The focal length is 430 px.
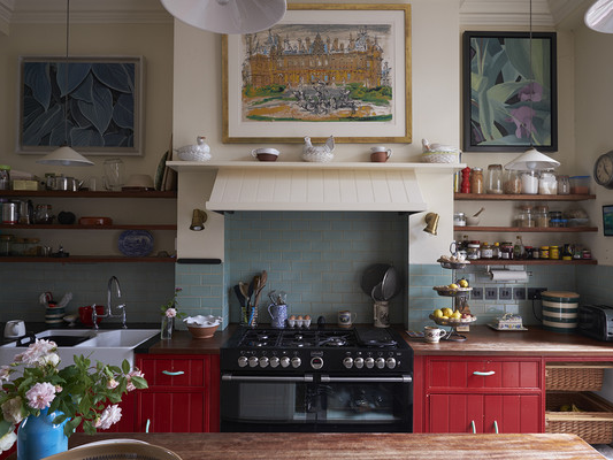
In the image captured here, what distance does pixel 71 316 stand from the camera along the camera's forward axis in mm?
3762

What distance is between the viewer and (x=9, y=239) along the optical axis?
3773 millimetres

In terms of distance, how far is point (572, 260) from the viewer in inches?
140

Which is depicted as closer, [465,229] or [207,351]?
[207,351]

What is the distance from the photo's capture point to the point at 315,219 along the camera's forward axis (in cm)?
384

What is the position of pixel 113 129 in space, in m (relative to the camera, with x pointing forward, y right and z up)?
(3.91, -1.73, 0.90)

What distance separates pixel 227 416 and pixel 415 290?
1706 mm

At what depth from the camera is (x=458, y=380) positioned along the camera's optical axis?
2978mm

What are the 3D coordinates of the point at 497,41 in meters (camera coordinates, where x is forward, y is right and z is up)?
(3.85, 1.72, 1.69)

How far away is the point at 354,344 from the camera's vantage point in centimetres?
315

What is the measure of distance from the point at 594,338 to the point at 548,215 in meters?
1.08

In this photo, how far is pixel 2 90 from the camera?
396 centimetres

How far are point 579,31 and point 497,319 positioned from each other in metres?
2.65

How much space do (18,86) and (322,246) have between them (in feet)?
10.1

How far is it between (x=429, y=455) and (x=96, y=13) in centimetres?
433

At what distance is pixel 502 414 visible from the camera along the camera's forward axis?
2962 millimetres

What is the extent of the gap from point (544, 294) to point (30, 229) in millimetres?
4531

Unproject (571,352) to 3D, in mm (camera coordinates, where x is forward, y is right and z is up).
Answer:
(2943, 1830, -847)

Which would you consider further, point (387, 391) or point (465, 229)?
point (465, 229)

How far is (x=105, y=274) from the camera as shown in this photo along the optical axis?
391 centimetres
